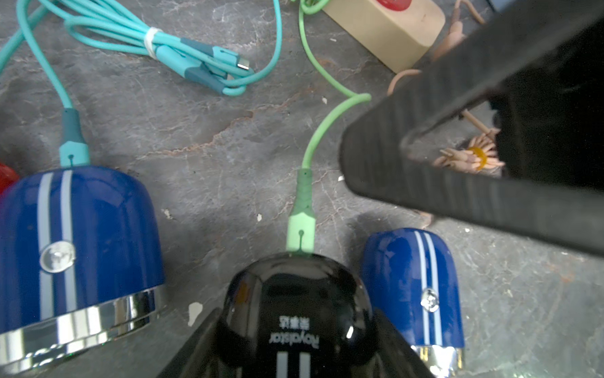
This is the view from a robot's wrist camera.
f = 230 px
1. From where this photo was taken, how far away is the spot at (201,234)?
4.9 inches
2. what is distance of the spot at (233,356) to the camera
2.6 inches
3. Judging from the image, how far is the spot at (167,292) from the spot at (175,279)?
0.3 inches
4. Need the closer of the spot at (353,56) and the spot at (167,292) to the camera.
The spot at (167,292)
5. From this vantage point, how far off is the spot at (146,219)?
4.1 inches
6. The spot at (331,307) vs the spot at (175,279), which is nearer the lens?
The spot at (331,307)
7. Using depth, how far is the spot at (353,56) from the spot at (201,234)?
6.6 inches
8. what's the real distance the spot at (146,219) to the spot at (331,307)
3.5 inches
